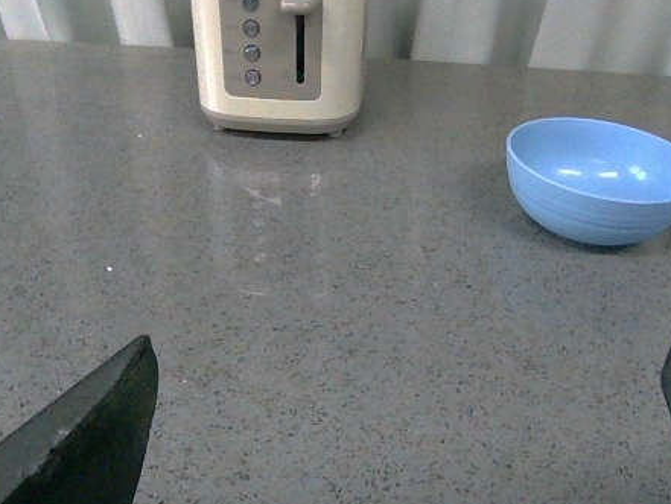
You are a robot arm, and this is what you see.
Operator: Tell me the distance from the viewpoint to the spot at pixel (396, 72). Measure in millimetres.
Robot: 744
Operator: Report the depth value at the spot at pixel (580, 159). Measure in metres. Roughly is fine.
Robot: 0.48
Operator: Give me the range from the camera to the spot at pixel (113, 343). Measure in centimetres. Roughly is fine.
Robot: 33
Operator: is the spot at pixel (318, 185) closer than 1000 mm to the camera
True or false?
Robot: True.
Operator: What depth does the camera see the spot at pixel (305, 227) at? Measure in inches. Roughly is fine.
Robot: 17
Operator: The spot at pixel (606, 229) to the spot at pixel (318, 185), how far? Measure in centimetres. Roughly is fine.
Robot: 22
